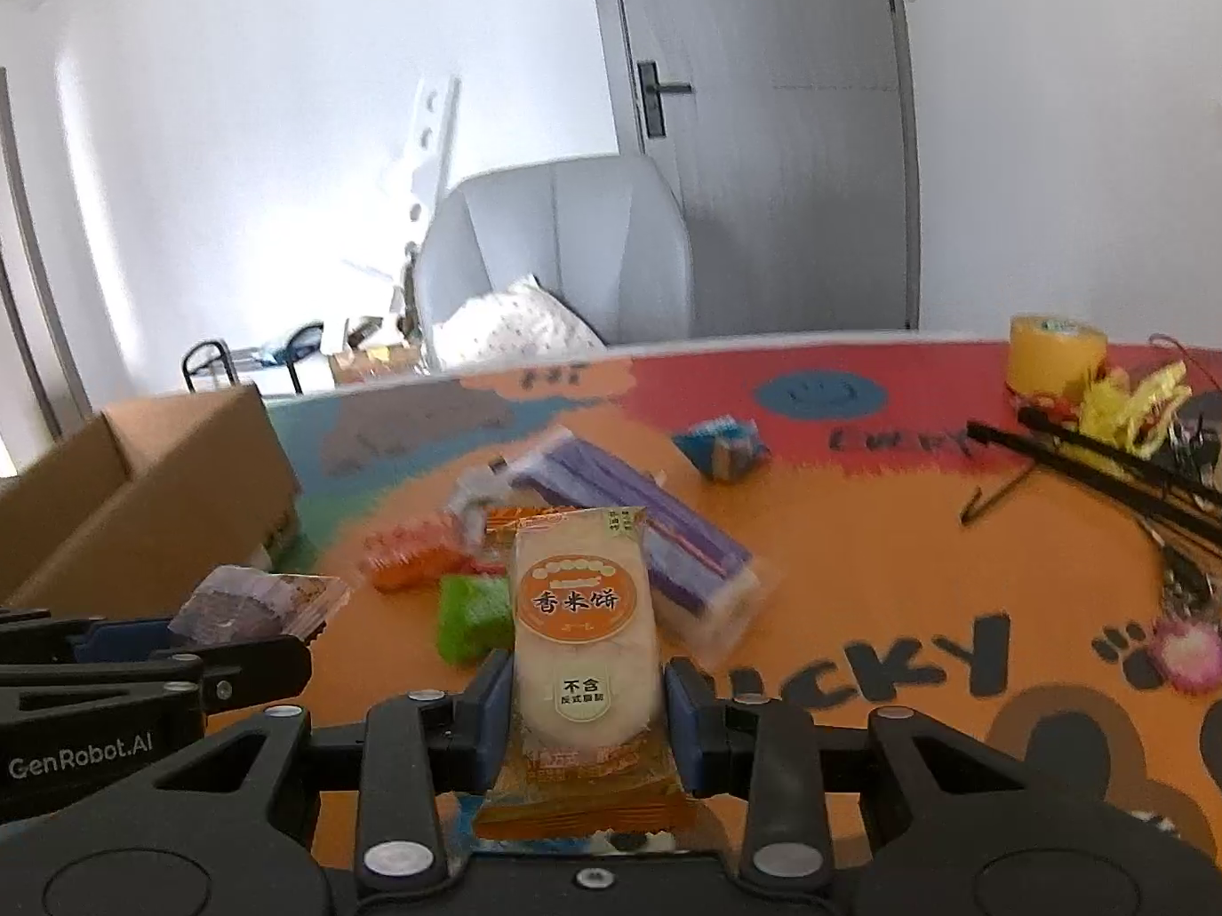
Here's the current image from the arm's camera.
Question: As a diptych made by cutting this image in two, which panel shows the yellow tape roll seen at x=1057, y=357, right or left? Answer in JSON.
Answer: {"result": "right"}

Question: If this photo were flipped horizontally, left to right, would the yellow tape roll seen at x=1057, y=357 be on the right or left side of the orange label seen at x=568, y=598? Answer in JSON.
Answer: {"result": "left"}

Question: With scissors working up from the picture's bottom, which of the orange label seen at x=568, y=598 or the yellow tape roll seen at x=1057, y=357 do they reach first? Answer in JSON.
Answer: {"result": "the orange label"}

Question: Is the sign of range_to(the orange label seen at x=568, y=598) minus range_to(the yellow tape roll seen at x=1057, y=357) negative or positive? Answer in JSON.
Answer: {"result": "negative"}

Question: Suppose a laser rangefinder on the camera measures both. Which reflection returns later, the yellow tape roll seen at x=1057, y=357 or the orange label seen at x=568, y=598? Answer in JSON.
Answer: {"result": "the yellow tape roll"}

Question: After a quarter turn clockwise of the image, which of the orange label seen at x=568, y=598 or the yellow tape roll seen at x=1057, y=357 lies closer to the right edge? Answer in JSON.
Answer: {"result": "the yellow tape roll"}

